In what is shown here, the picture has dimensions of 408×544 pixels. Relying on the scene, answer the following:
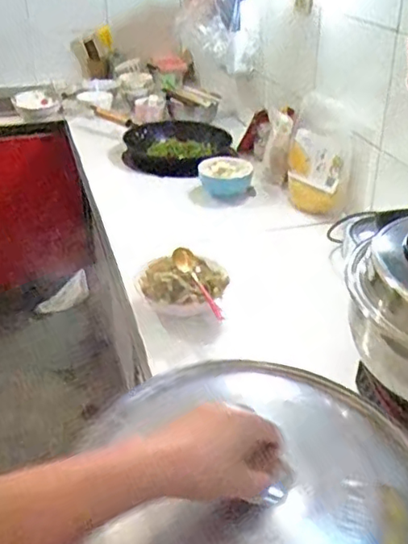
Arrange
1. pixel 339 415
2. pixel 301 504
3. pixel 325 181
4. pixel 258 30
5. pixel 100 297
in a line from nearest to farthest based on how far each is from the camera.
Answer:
pixel 301 504
pixel 339 415
pixel 325 181
pixel 258 30
pixel 100 297

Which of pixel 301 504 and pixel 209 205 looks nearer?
pixel 301 504

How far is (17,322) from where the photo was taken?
2.070m

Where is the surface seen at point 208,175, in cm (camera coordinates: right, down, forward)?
(1.2, -25.2, 151.0)

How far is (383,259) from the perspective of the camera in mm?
831

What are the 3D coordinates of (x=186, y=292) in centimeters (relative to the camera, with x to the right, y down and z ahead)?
(-3.0, 3.5, 104.2)

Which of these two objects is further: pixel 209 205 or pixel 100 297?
pixel 100 297

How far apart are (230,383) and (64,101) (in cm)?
152.2

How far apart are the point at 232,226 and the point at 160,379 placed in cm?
84.6

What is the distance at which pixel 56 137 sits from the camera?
217.8 centimetres

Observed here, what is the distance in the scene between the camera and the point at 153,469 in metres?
0.471

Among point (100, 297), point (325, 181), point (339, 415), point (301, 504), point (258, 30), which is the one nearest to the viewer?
point (301, 504)

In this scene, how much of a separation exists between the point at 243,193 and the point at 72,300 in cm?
76.4

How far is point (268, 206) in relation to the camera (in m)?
1.487

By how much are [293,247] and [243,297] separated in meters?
0.189

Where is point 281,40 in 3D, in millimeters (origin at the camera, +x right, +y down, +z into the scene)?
(230, -683, 1679)

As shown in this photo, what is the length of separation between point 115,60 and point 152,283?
5.194ft

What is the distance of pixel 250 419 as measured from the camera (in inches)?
19.91

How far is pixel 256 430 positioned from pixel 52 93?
1.826 meters

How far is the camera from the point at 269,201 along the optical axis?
1488mm

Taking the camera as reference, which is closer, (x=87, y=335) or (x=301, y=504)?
(x=301, y=504)

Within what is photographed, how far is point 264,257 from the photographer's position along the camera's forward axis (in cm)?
147.5

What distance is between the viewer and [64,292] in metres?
1.968
